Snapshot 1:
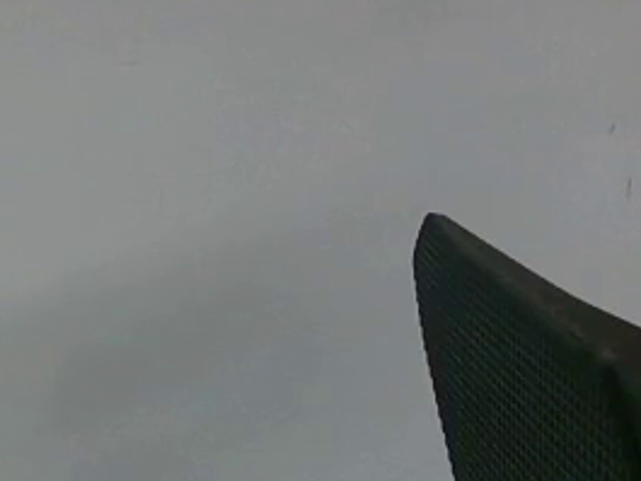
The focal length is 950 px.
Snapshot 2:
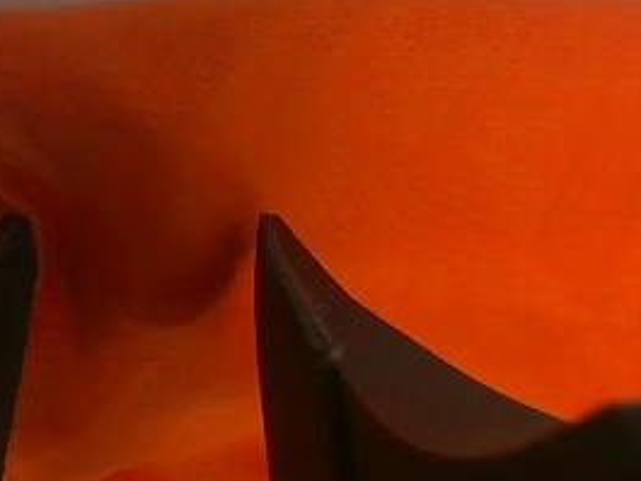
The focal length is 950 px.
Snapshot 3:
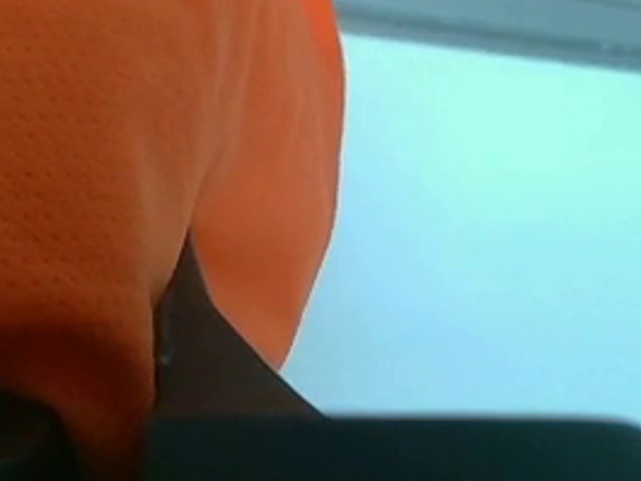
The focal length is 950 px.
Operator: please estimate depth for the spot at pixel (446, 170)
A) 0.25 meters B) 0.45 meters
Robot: B)
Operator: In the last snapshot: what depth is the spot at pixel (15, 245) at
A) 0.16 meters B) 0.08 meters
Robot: B)
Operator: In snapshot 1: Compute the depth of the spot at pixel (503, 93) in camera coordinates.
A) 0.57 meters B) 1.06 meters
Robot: A)
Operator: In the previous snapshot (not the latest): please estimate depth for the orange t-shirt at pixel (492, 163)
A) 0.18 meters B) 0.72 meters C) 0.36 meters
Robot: A)
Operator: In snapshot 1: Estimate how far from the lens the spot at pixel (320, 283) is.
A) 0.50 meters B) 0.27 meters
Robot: A)
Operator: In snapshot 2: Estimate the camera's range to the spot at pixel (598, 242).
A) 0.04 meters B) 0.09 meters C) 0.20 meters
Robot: C)
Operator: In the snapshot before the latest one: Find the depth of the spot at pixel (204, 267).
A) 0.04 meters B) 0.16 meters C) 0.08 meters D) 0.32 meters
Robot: B)
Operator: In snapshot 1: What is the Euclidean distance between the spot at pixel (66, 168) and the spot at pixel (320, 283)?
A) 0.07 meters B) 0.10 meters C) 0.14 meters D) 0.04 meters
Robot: C)
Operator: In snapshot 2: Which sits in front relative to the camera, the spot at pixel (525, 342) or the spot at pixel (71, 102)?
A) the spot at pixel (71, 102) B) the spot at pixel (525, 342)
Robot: A)
